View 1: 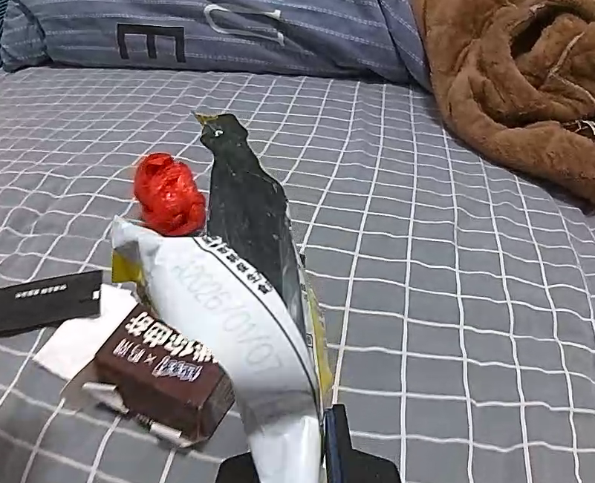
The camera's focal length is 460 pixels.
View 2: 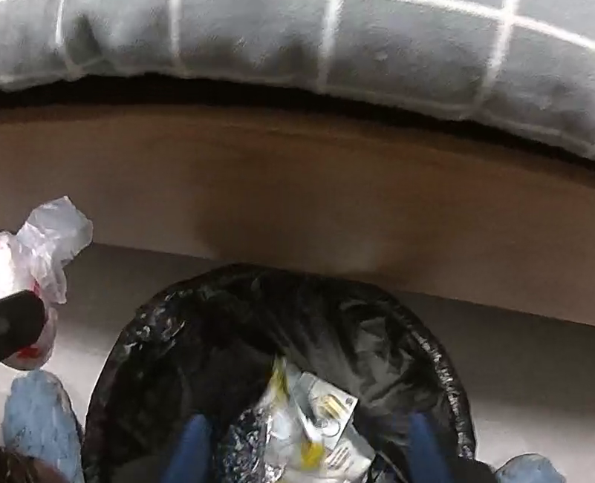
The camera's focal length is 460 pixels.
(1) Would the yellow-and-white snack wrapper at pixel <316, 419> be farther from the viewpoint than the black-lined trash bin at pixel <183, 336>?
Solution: yep
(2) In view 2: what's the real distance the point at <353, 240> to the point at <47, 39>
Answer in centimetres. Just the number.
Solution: 20.5
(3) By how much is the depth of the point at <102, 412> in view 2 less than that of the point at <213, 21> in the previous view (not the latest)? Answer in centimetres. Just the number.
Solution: 50.3
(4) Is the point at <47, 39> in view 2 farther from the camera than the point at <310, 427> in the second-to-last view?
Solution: yep
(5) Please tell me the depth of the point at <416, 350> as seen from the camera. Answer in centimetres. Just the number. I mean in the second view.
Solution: 32.0
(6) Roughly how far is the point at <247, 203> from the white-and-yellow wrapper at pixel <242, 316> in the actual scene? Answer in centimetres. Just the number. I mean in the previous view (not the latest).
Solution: 2.5
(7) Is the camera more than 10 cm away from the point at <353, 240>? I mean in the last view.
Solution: yep
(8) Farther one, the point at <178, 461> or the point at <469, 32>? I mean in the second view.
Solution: point at <469, 32>
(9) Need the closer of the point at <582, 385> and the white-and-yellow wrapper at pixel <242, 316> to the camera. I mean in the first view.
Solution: white-and-yellow wrapper at pixel <242, 316>
